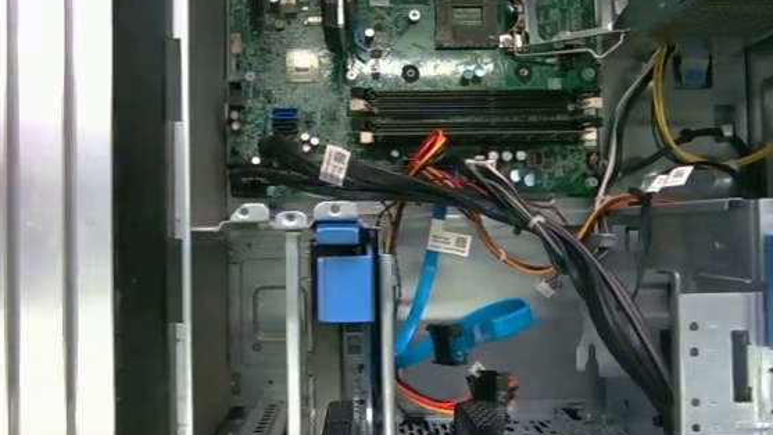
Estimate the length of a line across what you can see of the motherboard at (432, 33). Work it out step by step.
Physical size ≈ 23.5 cm
Edge pixels: (230, 32), (597, 34)
Size in pixels = √((597 - 230)² + (34 - 32)²) = 367 px
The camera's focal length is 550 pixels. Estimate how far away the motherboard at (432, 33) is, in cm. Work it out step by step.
Depth = focal length · physical size / size in pixels = 550 · 23.5 / 367 = 35.2 cm
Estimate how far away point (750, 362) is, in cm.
21.7
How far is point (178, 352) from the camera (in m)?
0.208
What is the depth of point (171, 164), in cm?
20.7
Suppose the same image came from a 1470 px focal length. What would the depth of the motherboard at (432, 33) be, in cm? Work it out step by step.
Depth = focal length · physical size / size in pixels = 1470 · 23.5 / 367 = 94.1 cm
